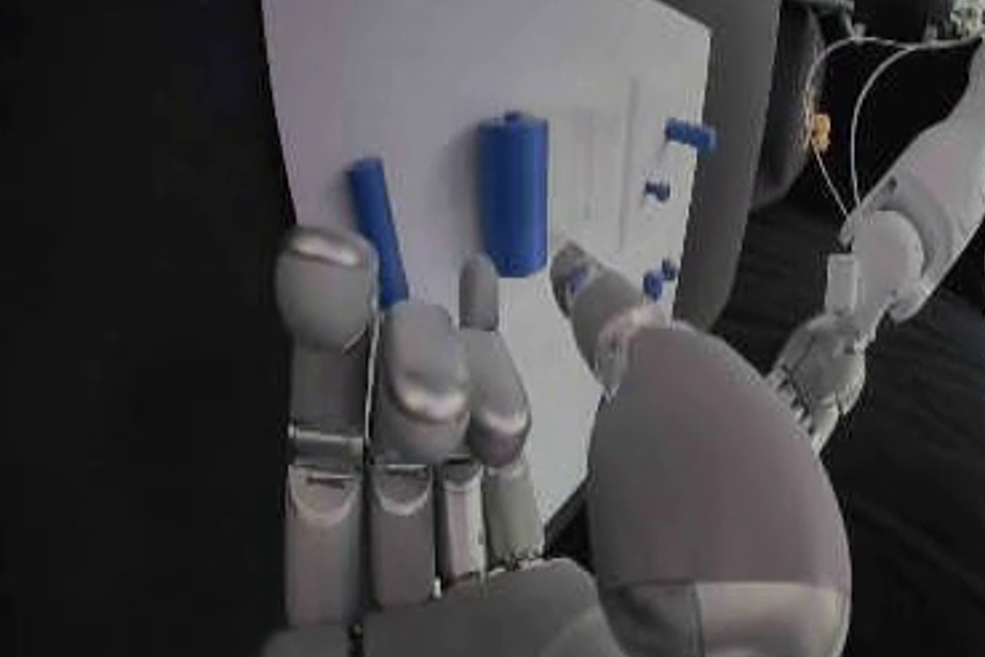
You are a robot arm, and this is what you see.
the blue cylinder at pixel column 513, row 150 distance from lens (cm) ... 14
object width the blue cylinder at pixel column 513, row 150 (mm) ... 29
